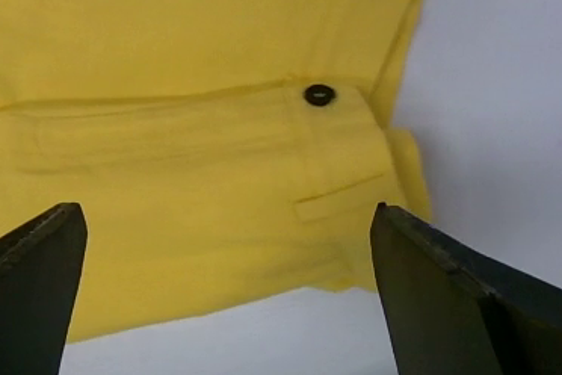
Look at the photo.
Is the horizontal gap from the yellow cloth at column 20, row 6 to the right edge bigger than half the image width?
Yes
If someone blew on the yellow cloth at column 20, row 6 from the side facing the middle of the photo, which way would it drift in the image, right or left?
Left
